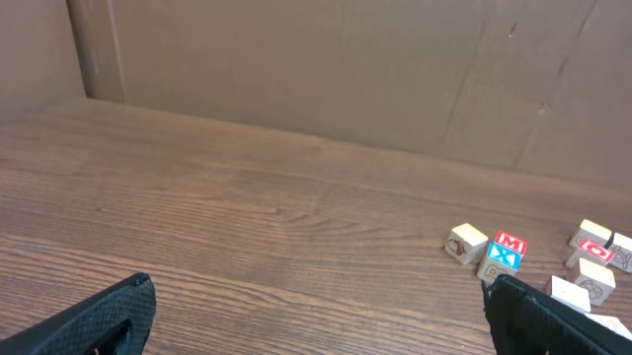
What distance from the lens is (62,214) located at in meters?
0.345

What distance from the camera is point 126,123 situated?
1.839ft

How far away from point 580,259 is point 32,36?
0.900 m

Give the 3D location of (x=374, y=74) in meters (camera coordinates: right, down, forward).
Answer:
(0.104, -0.186, 0.575)

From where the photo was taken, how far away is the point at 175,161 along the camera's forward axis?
471 millimetres

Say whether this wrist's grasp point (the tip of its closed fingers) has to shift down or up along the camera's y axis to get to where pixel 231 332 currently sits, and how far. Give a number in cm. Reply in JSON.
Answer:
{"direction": "down", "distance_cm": 9.0}

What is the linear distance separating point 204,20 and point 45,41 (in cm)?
30.9

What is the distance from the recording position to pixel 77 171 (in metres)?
0.419

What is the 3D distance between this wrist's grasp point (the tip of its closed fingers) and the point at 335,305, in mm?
211

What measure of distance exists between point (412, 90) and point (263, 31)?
11.36 inches

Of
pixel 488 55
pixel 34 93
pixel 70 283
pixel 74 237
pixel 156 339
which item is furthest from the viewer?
pixel 34 93

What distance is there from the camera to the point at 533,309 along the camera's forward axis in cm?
7.2

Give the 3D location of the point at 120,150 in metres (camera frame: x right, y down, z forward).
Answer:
(-0.295, -0.042, 0.479)

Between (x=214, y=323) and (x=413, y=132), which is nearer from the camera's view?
(x=214, y=323)

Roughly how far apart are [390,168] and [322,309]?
0.311m

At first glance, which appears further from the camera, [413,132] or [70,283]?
[413,132]

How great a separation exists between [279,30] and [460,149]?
0.403m

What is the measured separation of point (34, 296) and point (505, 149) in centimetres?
69.4

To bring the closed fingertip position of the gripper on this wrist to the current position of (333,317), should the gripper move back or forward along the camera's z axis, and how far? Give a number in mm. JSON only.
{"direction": "forward", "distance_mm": 184}

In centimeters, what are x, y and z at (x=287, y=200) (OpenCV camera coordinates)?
(-3.8, 3.0, 42.1)

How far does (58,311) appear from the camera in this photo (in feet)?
0.824

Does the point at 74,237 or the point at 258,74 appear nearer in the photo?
the point at 74,237

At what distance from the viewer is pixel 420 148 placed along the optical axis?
0.627 metres

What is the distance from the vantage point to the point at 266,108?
644 millimetres

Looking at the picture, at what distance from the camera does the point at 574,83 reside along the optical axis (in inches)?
20.91

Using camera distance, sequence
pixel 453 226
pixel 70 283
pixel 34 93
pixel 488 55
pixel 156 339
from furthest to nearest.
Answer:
1. pixel 34 93
2. pixel 488 55
3. pixel 453 226
4. pixel 70 283
5. pixel 156 339

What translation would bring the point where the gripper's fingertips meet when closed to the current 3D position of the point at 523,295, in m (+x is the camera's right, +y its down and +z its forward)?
(0.051, -0.005, -0.019)
